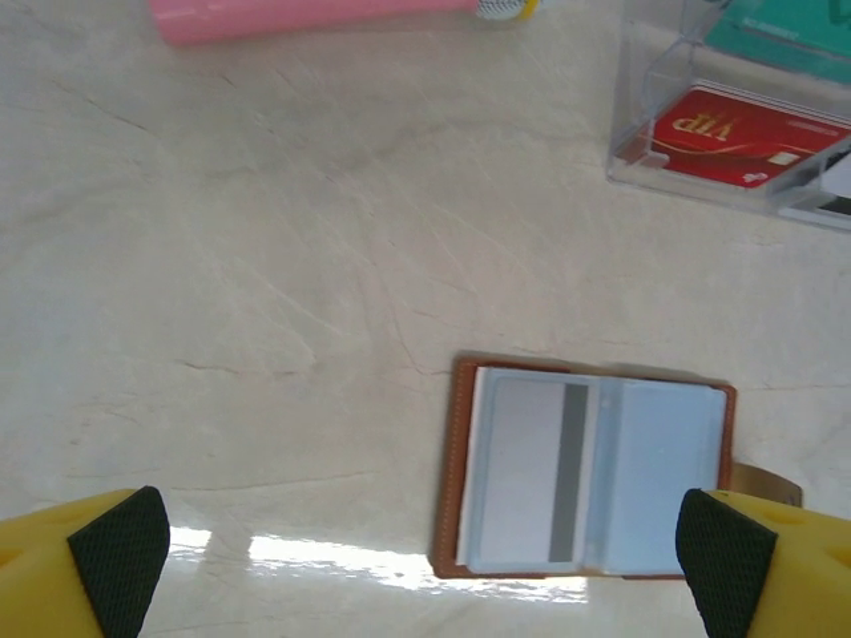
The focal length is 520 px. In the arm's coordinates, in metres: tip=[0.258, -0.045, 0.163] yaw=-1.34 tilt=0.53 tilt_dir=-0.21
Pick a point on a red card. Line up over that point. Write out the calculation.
Red card: at (734, 140)
Where the gripper would land: (340, 407)
Offset right in the image ≈ 0.176 m
Offset up in the image ≈ 0.121 m
Image right, in the arm's axes = (cos(yaw), sin(yaw)) = (cos(-1.34), sin(-1.34)) = (0.229, -0.973)
Image up, in the arm's axes = (-sin(yaw), cos(yaw)) = (0.973, 0.229)
Move = offset right × image right + offset up × image up = 0.176 × (0.229, -0.973) + 0.121 × (0.973, 0.229) = (0.158, -0.144) m
New position = tip + move = (0.258, -0.045) + (0.158, -0.144) = (0.416, -0.189) m
Length of the move = √(0.158² + (-0.144)²) = 0.214 m
Lined up before the move (within 0.02 m)? 0.214 ≥ 0.02, so no
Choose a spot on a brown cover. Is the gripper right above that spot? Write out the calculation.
Brown cover: at (444, 548)
Where the gripper would land: (340, 407)
Offset right in the image ≈ 0.047 m
Offset up in the image ≈ -0.067 m
Image right, in the arm's axes = (cos(yaw), sin(yaw)) = (cos(-1.34), sin(-1.34)) = (0.229, -0.973)
Image up, in the arm's axes = (-sin(yaw), cos(yaw)) = (0.973, 0.229)
Move = offset right × image right + offset up × image up = 0.047 × (0.229, -0.973) + (-0.067) × (0.973, 0.229) = (-0.054, -0.061) m
New position = tip + move = (0.258, -0.045) + (-0.054, -0.061) = (0.204, -0.106) m
Length of the move = √((-0.054)² + (-0.061)²) = 0.081 m
Lined up (within 0.02 m)? 0.081 ≥ 0.02, so no
